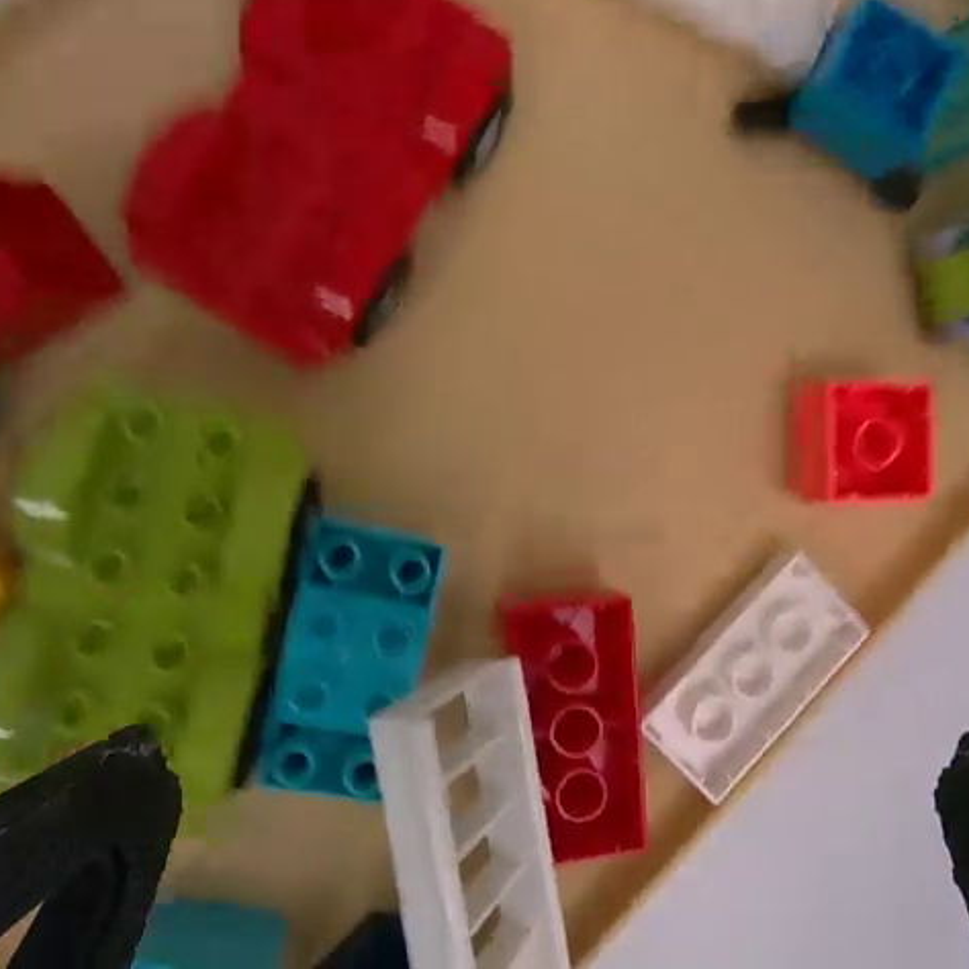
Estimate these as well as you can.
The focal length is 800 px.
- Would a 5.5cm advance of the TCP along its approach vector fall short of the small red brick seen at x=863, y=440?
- yes
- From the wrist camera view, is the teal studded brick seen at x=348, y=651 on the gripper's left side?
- yes
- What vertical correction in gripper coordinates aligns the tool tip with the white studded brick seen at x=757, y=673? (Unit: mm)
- For the arm to point straight at the white studded brick seen at x=757, y=673, its up/down shift in the gripper's frame is 69mm down.
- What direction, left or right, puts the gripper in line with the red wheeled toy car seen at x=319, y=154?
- Left for the red wheeled toy car seen at x=319, y=154.
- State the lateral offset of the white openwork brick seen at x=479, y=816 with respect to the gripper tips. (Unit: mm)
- Estimate: 16mm to the left.
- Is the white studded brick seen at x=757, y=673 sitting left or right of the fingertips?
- That's right.
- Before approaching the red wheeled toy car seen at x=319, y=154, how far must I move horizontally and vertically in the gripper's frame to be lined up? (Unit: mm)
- To center the red wheeled toy car seen at x=319, y=154 on the tool axis, the gripper moves 54mm to the left and 61mm up.
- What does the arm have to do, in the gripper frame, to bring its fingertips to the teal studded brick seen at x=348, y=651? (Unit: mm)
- In the end effector's own frame, reaching the teal studded brick seen at x=348, y=651 takes a move of 48mm to the left, 46mm down and 83mm forward.
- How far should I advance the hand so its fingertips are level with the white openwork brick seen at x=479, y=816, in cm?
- About 5.6cm.
